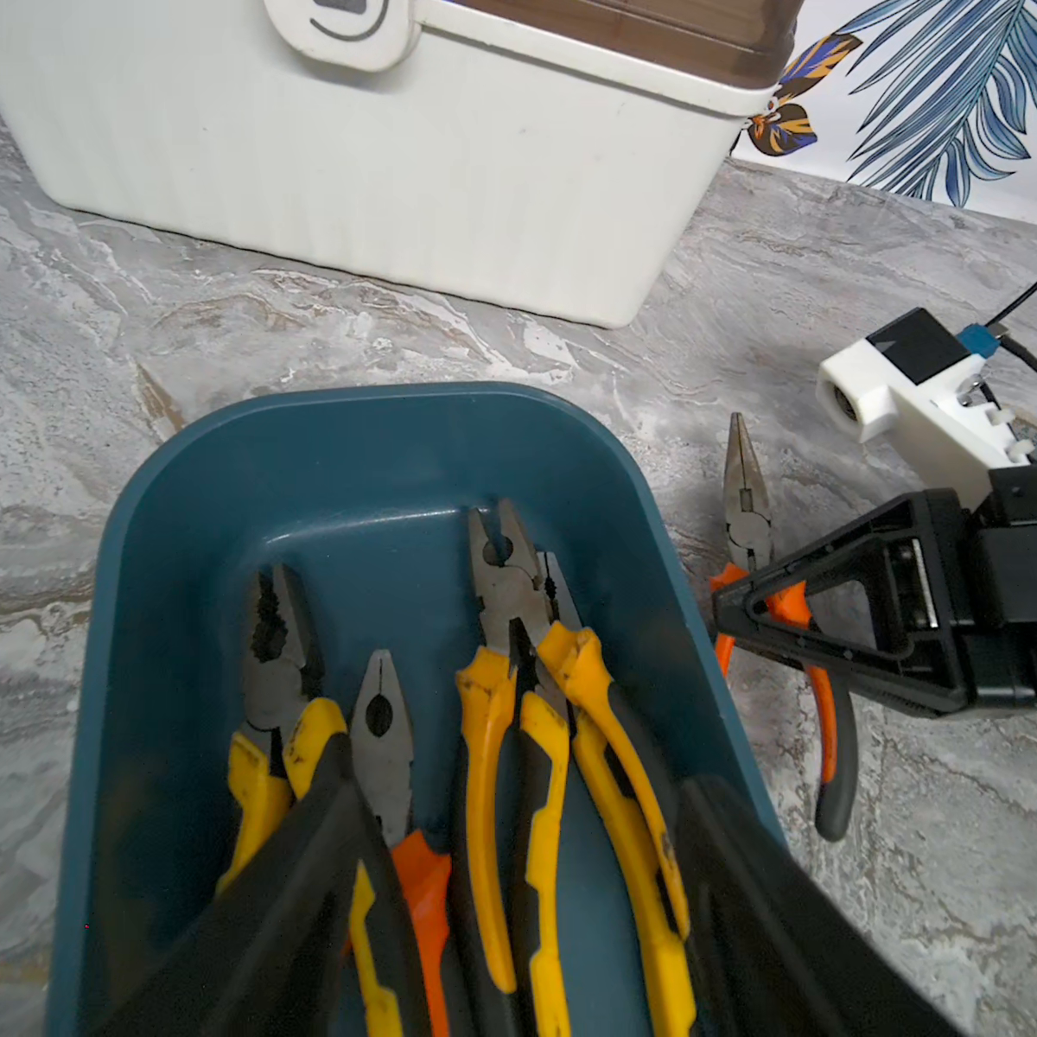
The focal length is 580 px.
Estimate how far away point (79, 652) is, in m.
0.197
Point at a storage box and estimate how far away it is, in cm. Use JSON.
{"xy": [499, 170], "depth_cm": 24.8}
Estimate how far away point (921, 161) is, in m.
0.512
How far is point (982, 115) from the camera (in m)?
0.481
